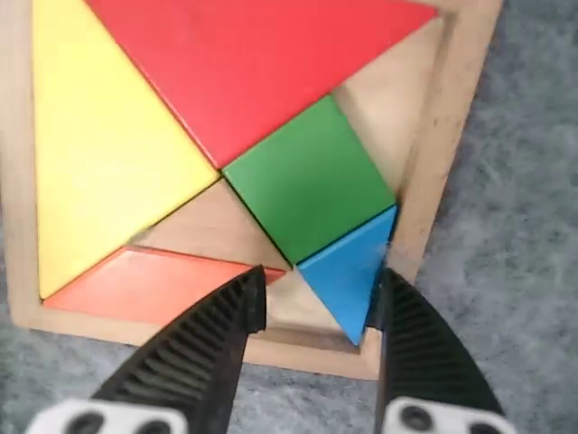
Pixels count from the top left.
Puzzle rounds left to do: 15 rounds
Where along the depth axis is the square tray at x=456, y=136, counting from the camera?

The camera is 11 cm from the square tray at x=456, y=136.

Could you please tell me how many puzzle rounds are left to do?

15 rounds

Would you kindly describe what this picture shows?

Two dark gripper fingers reach over a shallow wooden tray holding flat red, yellow, green, blue and orange puzzle pieces, on a grey surface.

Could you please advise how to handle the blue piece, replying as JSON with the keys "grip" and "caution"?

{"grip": "Pinch it gently by its opposite edges and lift it straight up.", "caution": "Avoid nudging the green piece beside it or hitting the tray's rim."}

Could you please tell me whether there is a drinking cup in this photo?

No, there is no drinking cup in view.

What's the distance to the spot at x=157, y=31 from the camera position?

Looks like 11 cm.

